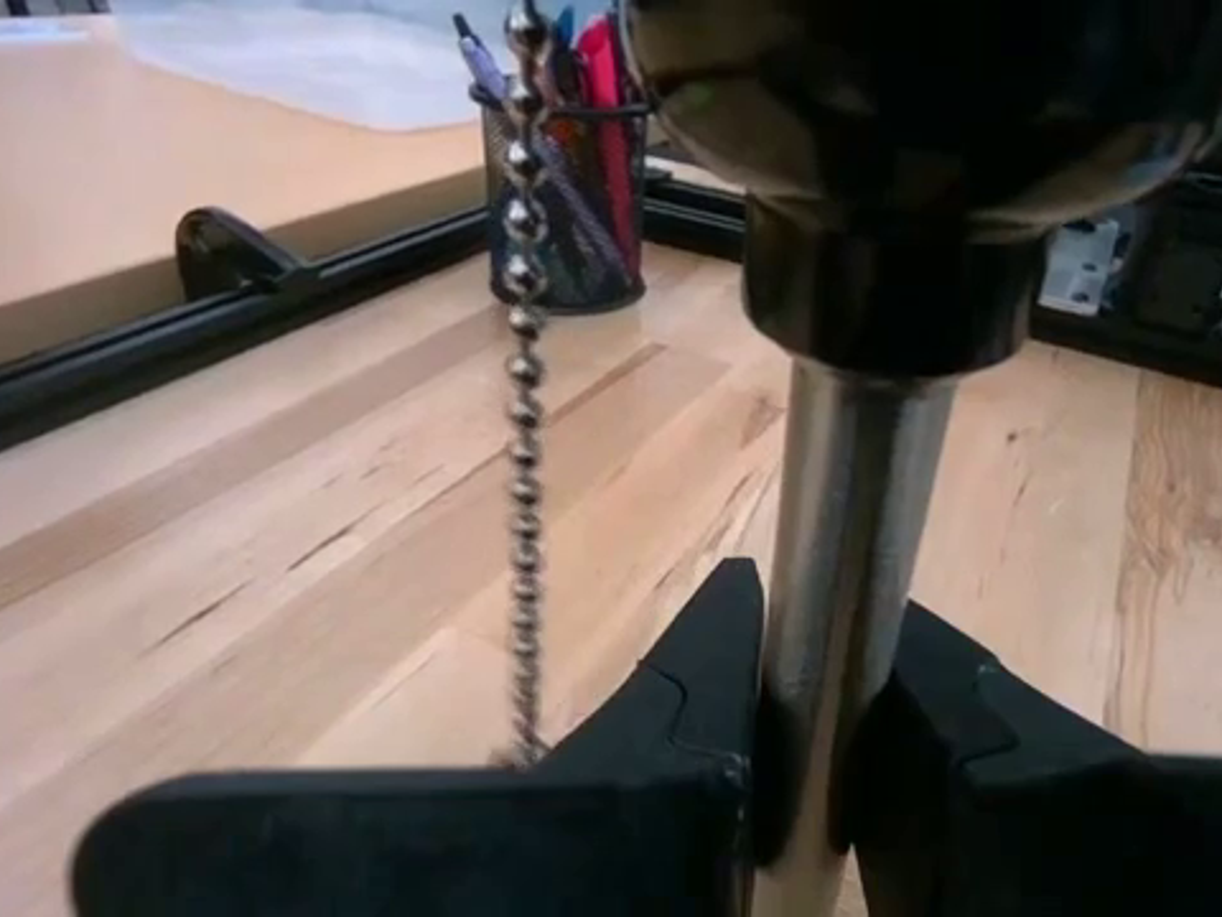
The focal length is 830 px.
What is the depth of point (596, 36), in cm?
34.7
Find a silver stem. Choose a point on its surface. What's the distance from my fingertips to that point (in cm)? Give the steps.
Where the fingertips would meet: pixel (798, 608), depth ≈ 11.0 cm
Silver stem: pixel (864, 421), depth ≈ 6.1 cm
Ahead = object depth - fingertip depth = 6.1 - 11.0 = -4.9 cm
Right of the fingertips ≈ 0.0 cm
Down from the fingertips ≈ -2.2 cm
Straight-line distance = √(ahead² + right² + down²) = √((-4.9)² + 0.0² + (-2.2)²) = 5.4 cm
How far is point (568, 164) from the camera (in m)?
0.37
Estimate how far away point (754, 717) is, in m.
0.07
